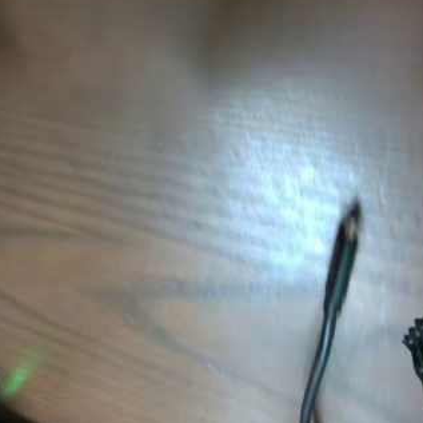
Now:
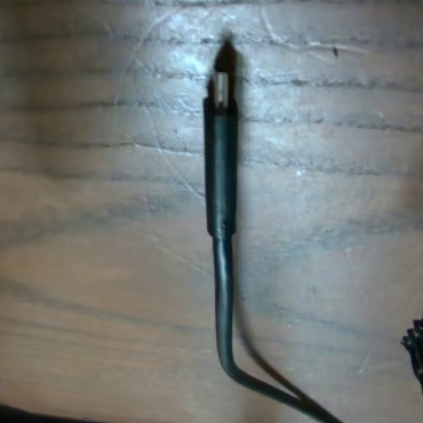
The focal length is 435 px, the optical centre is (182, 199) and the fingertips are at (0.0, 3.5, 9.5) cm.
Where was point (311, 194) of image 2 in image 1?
[389, 304]
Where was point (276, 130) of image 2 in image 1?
[375, 260]
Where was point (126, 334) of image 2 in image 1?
[221, 387]
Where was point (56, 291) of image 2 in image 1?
[185, 339]
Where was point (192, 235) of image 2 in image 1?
[301, 317]
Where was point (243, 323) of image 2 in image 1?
[317, 395]
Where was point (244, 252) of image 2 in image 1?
[337, 335]
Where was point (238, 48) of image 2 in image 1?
[363, 213]
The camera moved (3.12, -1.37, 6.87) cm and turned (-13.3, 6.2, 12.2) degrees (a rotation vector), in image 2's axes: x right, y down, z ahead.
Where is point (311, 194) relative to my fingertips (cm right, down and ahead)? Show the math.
Same point in image 1: (389, 304)
Lens distortion: small
Without the rotation = (389, 304) rotated by (13.3, -6.2, -12.2) degrees = (337, 161)
Parallax in y = 161 − 194 = -33 px
Pixels from centre = 161 − 199 = -38 px
Depth = (focal length × move down − pixels from centre × move ahead) / parallax = (435 × (-1.37) − (-38) × 6.87) / (-33) = (-595.95 − (-261.06)) / (-33) = -334.89 / (-33) = 10.1 cm
Right of the camera = (x − centre x) × depth / focal length = (311 − 182) × 10.1 / 435 = 3.0 cm
Down from the camera = (y − centre y) × depth / focal length = (194 − 199) × 10.1 / 435 = -0.1 cm
From the fingertips = (right, down, depth) − fingertips = (3.0, -0.1, 10.1) − (0.0, 3.5, 9.5) = (3.0, -3.6, 0.6) cm
Between the fingers? no
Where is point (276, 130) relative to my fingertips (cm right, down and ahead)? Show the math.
Same point in image 1: (375, 260)
Lens distortion: small
Without the rotation = (375, 260) rotated by (13.3, -6.2, -12.2) degrees = (320, 123)
Parallax in x = 320 − 276 = 44 px
Pixels from centre = 320 − 182 = 138 px
Depth = (focal length × move right − pixels from centre × move ahead) / parallax = (435 × 3.12 − 138 × 6.87) / 44 = (1357.2 − 948.06) / 44 = 409.14 / 44 = 9.3 cm
Right of the camera = (x − centre x) × depth / focal length = (276 − 182) × 9.3 / 435 = 2.0 cm
Down from the camera = (y − centre y) × depth / focal length = (130 − 199) × 9.3 / 435 = -1.5 cm
From the fingertips = (right, down, depth) − fingertips = (2.0, -1.5, 9.3) − (0.0, 3.5, 9.5) = (2.0, -5.0, -0.2) cm
Between the fingers? no
